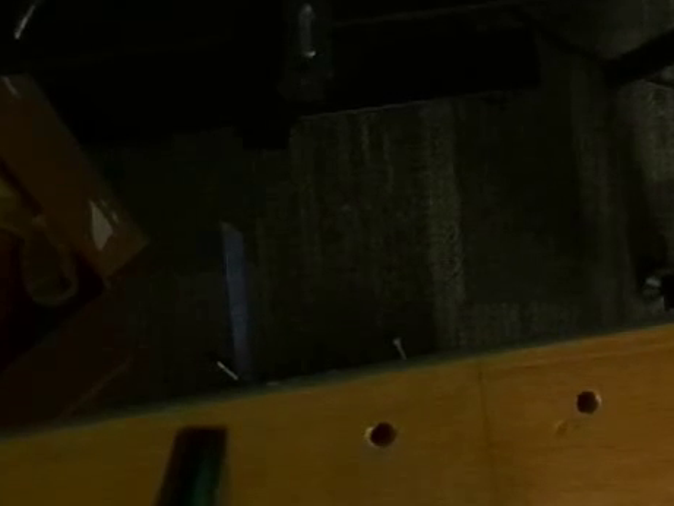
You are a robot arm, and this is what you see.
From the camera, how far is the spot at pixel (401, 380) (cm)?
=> 40.4 cm
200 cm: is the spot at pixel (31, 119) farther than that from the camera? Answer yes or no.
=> No
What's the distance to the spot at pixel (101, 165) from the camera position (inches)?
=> 51.7 in
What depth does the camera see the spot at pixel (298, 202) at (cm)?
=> 135.4 cm
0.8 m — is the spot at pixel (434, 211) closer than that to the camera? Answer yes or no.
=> No
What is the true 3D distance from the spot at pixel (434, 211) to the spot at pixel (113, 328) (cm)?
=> 43.6 cm
